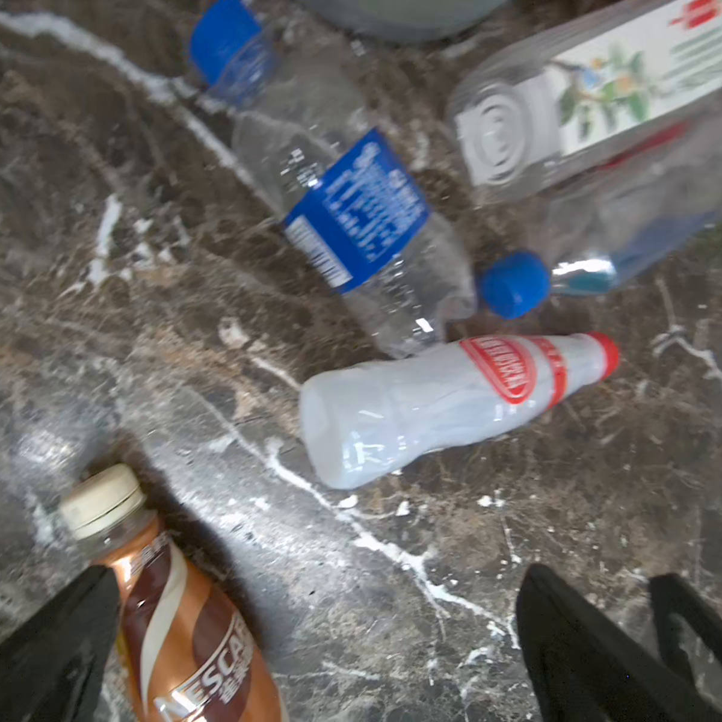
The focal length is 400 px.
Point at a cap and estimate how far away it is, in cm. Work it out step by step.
Location: (100, 502)
Opposite edges: (88, 479), (115, 523)
Size in pixels = sqrt((115 - 88)^2 + (523 - 479)^2) = 52 px
Physical size: about 2.2 cm
Depth = focal length * physical size / size in pixels = 400 * 2.2 / 52 = 16.9 cm
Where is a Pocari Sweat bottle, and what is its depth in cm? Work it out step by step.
Location: (385, 251)
Opposite edges: (274, 209), (383, 136)
Size in pixels = sqrt((383 - 274)^2 + (209 - 136)^2) = 131 px
Physical size: about 5.1 cm
Depth = focal length * physical size / size in pixels = 400 * 5.1 / 131 = 15.6 cm
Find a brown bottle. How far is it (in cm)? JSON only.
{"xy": [193, 660], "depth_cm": 18.0}
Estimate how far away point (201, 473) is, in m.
0.219
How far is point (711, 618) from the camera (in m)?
0.174
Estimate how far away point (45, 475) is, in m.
0.198
